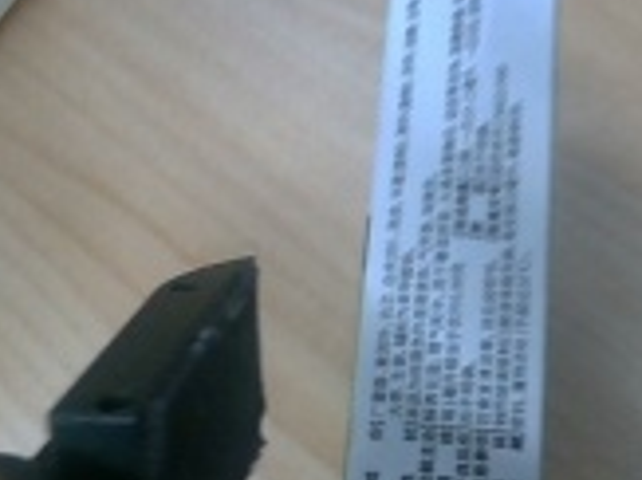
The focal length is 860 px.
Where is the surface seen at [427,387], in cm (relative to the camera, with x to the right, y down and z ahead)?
(1.5, 2.1, 11.9)

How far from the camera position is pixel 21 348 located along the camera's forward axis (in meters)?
0.23

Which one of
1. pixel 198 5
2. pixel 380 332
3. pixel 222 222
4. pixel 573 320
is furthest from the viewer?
pixel 198 5

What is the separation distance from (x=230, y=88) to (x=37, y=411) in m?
0.10

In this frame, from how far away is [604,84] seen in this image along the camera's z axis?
0.23 meters

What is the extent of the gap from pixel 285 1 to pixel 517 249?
5.96 inches

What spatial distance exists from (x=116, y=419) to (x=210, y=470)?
0.02 metres

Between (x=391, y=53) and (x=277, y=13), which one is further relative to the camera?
(x=277, y=13)

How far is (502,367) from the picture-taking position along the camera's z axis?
0.12 metres

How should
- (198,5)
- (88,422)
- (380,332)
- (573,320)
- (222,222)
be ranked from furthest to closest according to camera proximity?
1. (198,5)
2. (222,222)
3. (573,320)
4. (380,332)
5. (88,422)

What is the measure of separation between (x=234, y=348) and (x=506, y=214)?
2.03 inches

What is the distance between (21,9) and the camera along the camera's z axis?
0.857ft

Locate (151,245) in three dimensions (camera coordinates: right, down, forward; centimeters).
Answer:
(-4.4, 0.2, 23.3)

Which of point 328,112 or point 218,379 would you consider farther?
point 328,112

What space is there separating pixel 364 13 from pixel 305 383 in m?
0.11

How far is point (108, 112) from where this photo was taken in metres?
0.25

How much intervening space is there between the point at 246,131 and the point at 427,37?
4.35 inches

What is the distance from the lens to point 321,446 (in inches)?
8.27

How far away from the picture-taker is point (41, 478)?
0.232 feet

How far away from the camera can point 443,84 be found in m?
0.13

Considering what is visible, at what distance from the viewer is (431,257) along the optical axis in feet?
0.41

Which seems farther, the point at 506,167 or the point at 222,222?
the point at 222,222

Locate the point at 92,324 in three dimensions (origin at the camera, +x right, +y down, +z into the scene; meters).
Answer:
(-0.058, 0.022, 0.227)
